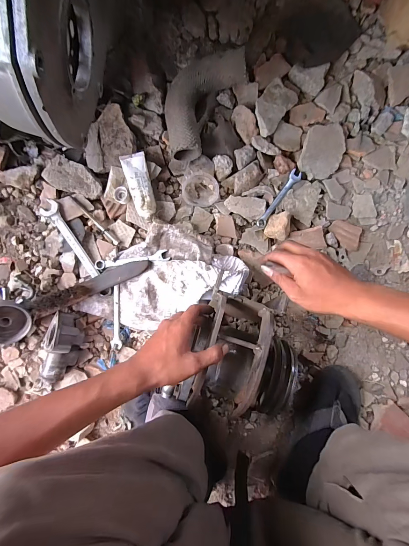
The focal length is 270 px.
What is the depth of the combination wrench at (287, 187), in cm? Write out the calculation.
Edges: (300, 171), (257, 227)
Physical size across the view ≈ 14.4 cm
Size in pixels = sqrt((300 - 257)^2 + (227 - 171)^2) = 71 px
Depth = focal length * physical size / size in pixels = 270 * 14.4 / 71 = 54.8 cm
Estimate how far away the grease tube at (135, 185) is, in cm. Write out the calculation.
Edges: (131, 154), (147, 220)
Physical size across the view ≈ 13.1 cm
Size in pixels = sqrt((147 - 131)^2 + (220 - 154)^2) = 68 px
Depth = focal length * physical size / size in pixels = 270 * 13.1 / 68 = 52.0 cm
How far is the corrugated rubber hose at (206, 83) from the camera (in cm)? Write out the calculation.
Edges: (243, 46), (174, 158)
Physical size across the view ≈ 24.6 cm
Size in pixels = sqrt((243 - 174)^2 + (158 - 46)^2) = 132 px
Depth = focal length * physical size / size in pixels = 270 * 24.6 / 132 = 50.3 cm
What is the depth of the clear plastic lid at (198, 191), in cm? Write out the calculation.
Edges: (181, 189), (219, 189)
Physical size across the view ≈ 7.6 cm
Size in pixels = 219 - 181 = 38 px
Depth = focal length * physical size / size in pixels = 270 * 7.6 / 38 = 54.0 cm
